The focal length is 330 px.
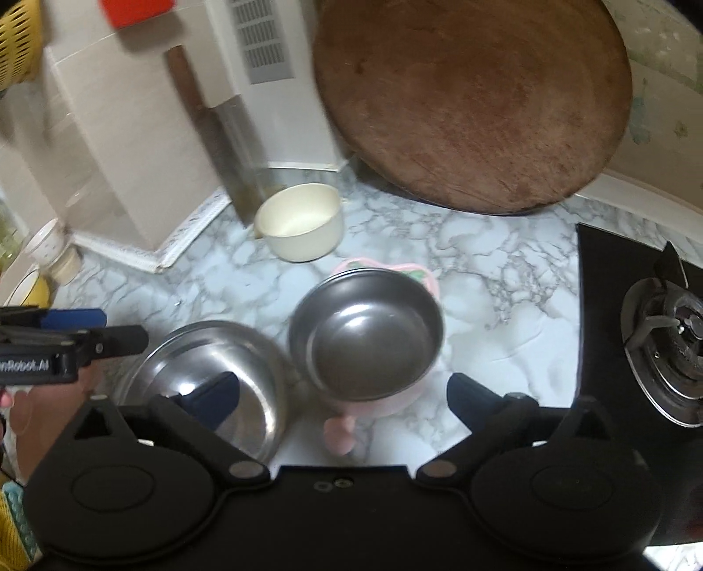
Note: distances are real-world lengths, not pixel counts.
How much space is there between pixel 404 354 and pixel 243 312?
0.688 ft

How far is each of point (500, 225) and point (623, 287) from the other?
19.5 cm

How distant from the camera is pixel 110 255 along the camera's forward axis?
45.2cm

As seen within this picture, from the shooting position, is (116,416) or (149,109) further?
(149,109)

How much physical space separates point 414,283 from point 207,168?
1.134 ft

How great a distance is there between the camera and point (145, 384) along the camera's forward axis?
0.289 m

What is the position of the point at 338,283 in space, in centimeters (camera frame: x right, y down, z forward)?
(-0.6, -1.5, 29.7)

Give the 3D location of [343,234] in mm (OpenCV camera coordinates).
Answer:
(-1, -89, 437)

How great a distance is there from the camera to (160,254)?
15.29 inches

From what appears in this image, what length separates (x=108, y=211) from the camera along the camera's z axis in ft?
1.170

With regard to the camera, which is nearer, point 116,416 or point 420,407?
point 116,416

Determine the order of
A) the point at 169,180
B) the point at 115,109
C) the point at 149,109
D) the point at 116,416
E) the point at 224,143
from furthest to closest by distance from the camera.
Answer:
the point at 224,143 → the point at 169,180 → the point at 149,109 → the point at 115,109 → the point at 116,416

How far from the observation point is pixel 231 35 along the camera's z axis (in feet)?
1.086

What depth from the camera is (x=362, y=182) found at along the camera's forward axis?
520 millimetres

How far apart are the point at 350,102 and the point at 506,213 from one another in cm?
25.7

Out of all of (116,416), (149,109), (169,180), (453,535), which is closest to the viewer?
(453,535)

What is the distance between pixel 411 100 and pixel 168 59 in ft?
1.018

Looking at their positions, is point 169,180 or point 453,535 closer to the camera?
point 453,535

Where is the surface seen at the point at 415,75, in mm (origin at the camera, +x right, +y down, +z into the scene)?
(80, -253, 299)

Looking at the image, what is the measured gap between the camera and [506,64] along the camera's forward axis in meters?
0.245

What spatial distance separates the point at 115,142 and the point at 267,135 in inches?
9.70

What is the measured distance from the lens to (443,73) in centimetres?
28.5

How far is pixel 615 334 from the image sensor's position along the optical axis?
0.270 meters
